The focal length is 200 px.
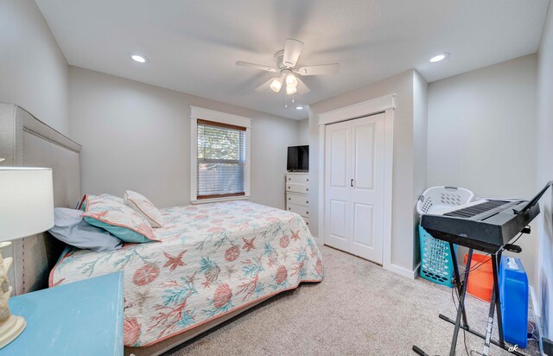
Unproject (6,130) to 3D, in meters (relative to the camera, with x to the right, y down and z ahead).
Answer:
(-1.19, -0.21, 0.90)

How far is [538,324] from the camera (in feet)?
5.15

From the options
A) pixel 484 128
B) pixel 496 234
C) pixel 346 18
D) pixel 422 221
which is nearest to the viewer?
pixel 496 234

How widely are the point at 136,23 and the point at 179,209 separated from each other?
1963mm

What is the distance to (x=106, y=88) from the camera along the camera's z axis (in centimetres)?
249

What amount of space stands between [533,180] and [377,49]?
6.72ft

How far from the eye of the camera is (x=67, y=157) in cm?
180

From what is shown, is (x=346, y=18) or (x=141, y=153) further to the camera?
(x=141, y=153)

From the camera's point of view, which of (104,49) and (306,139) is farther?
(306,139)

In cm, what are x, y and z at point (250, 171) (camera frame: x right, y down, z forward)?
(-49, -12, 378)

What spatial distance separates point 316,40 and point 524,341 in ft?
9.17

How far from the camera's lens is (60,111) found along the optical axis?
202cm

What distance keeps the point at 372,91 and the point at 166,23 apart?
7.81 ft

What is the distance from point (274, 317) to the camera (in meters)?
1.75

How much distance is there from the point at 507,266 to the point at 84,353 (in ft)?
8.43

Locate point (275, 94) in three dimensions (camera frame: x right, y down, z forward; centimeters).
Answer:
(-2, -126, 309)

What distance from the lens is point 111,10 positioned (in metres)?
1.53

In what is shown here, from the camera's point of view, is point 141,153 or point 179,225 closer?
point 179,225

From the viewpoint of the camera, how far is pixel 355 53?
79.7 inches

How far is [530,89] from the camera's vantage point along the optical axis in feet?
6.71

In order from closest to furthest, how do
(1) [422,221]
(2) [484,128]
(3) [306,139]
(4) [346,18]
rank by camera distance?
(1) [422,221], (4) [346,18], (2) [484,128], (3) [306,139]

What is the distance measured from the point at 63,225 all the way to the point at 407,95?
3.25 m

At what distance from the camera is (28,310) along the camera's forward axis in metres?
0.76
